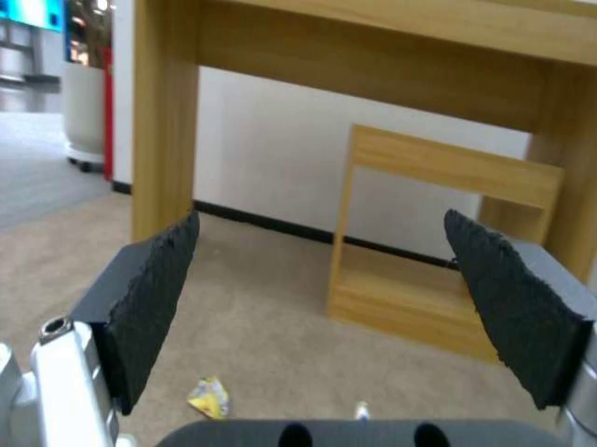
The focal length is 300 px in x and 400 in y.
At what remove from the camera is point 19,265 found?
90.5cm

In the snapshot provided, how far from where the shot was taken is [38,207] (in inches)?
49.96

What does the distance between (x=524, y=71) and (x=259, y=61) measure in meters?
0.924

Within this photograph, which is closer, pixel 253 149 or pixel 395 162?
pixel 395 162

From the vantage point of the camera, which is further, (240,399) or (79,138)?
(79,138)

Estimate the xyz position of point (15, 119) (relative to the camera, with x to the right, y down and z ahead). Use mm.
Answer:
(-2598, -717, 2712)

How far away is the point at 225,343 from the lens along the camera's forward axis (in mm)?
780

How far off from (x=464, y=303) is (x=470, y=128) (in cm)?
68.0

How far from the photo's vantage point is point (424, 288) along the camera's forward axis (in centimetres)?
102.9

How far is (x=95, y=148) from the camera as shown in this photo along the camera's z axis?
1.776m

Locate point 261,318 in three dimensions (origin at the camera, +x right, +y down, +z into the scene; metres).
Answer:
(-0.115, 0.214, 0.898)

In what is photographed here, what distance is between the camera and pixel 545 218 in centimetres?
81.5

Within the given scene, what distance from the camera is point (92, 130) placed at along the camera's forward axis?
1.742 meters

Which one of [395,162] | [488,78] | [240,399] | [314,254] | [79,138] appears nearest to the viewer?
[240,399]

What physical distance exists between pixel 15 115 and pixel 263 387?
3.521m

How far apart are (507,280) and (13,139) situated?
115.87 inches

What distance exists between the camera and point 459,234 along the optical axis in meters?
0.111

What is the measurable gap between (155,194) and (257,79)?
0.684m

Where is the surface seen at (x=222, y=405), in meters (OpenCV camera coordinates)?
(-0.156, 0.278, 0.605)

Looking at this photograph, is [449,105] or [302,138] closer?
[449,105]

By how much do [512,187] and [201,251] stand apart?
106.0 centimetres

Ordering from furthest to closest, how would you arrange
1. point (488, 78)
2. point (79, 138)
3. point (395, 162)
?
point (79, 138) → point (488, 78) → point (395, 162)

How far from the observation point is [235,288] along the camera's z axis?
3.314ft
